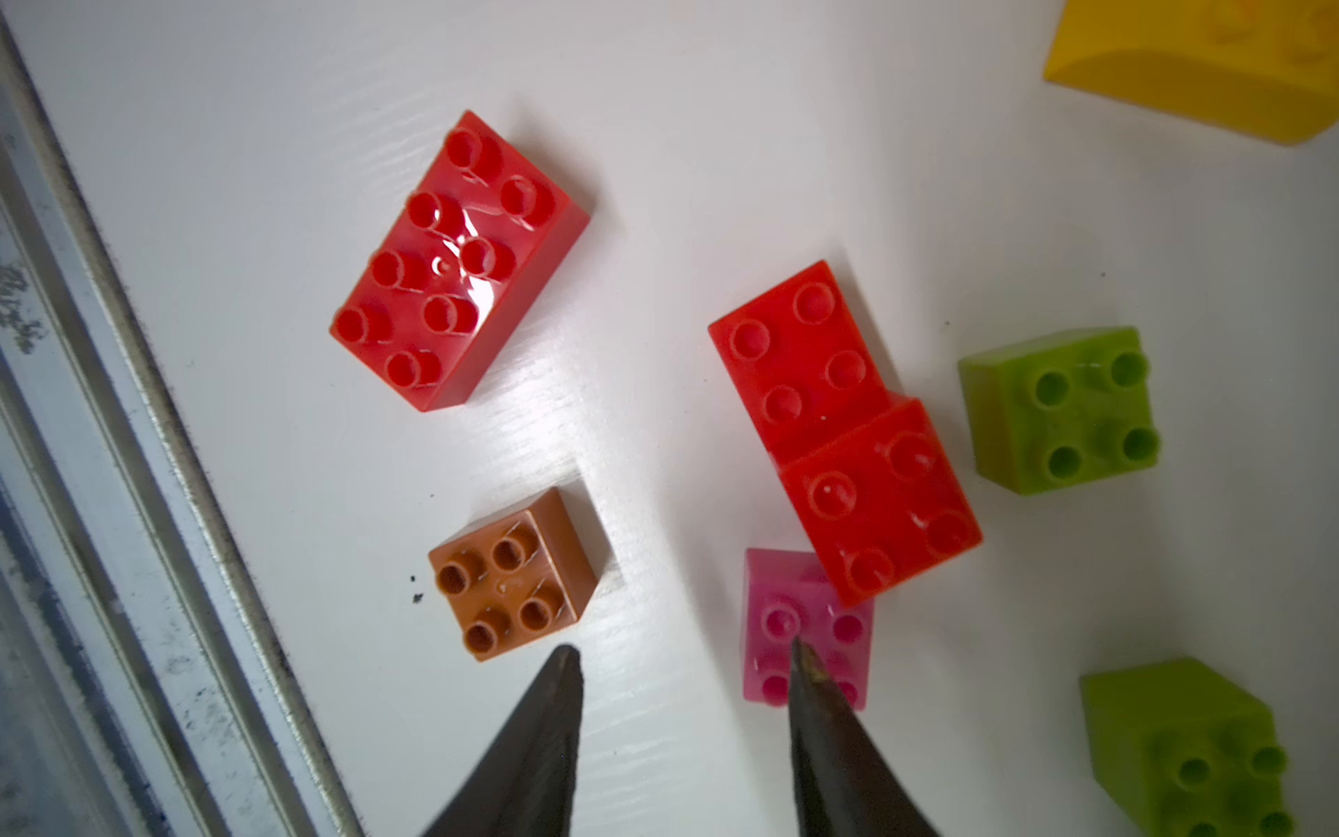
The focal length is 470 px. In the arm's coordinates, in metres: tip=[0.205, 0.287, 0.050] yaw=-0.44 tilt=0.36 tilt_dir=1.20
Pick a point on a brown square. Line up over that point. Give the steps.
Brown square: at (513, 573)
Where the gripper would land: (687, 577)
Gap right in the image ≈ -0.045 m
Gap up in the image ≈ 0.007 m
Image right, in the arm's axes = (cos(yaw), sin(yaw)) = (cos(-0.44), sin(-0.44)) = (0.905, -0.426)
Image up, in the arm's axes = (-sin(yaw), cos(yaw)) = (0.426, 0.905)
Move = gap right × image right + gap up × image up = -0.045 × (0.905, -0.426) + 0.007 × (0.426, 0.905) = (-0.038, 0.026) m
New position = tip + move = (0.205, 0.287) + (-0.038, 0.026) = (0.167, 0.313) m
Distance to move = √((-0.038)² + 0.026²) = 0.046 m
Lined up already (within 0.02 m)? 0.046 ≥ 0.02, so no
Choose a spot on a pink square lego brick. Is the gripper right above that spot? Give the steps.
Pink square lego brick: at (792, 605)
Where the gripper would land: (687, 577)
Gap right in the image ≈ 0.027 m
Gap up in the image ≈ 0.004 m
Image right, in the arm's axes = (cos(yaw), sin(yaw)) = (cos(-0.44), sin(-0.44)) = (0.905, -0.426)
Image up, in the arm's axes = (-sin(yaw), cos(yaw)) = (0.426, 0.905)
Move = gap right × image right + gap up × image up = 0.027 × (0.905, -0.426) + 0.004 × (0.426, 0.905) = (0.026, -0.008) m
New position = tip + move = (0.205, 0.287) + (0.026, -0.008) = (0.231, 0.279) m
Distance to move = √(0.026² + (-0.008)²) = 0.027 m
Lined up (within 0.02 m)? 0.027 ≥ 0.02, so no
